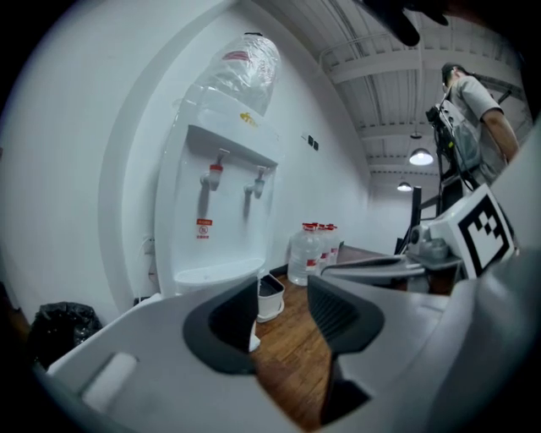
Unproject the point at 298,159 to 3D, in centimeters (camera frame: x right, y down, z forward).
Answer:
(21.0, -47.8, 103.3)

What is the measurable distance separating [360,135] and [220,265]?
11.429 ft

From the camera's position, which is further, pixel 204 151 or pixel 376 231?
pixel 376 231

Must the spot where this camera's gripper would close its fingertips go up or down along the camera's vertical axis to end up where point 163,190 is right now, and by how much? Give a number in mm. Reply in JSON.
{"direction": "up", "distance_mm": 92}

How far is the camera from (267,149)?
30.1 cm

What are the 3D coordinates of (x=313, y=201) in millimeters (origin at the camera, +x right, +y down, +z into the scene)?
(398, -134, 1267)

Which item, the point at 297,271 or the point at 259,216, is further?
the point at 297,271

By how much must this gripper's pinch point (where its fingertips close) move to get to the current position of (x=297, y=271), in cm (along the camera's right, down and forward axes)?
(16.8, 38.4, 81.7)

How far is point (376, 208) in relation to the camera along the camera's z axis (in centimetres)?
361.8

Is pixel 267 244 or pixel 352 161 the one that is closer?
pixel 267 244

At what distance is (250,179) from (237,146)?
9.0cm

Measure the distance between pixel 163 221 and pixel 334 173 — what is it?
1799 mm

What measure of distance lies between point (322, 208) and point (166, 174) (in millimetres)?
1463

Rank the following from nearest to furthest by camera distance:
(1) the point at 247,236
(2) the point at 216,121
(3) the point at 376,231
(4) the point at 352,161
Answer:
(2) the point at 216,121 → (1) the point at 247,236 → (4) the point at 352,161 → (3) the point at 376,231

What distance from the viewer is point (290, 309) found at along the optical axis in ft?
2.102

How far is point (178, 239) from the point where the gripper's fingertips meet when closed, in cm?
21.2

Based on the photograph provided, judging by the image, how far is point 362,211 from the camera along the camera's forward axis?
122.50 inches

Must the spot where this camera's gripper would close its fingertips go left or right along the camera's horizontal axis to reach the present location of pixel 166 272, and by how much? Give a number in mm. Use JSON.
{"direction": "left", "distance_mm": 199}

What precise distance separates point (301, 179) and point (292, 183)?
0.123 metres

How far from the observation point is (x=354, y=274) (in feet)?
0.319

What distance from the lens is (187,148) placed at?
186 mm

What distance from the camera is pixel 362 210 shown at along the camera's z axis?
121.42 inches

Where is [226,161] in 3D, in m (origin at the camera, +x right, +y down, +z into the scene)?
(-0.106, -0.118, 0.262)

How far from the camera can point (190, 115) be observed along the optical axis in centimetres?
16.4

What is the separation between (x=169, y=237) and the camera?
0.175 meters

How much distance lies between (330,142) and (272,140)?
5.007 feet

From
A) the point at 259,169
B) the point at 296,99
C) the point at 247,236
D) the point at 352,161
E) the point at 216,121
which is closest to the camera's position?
the point at 216,121
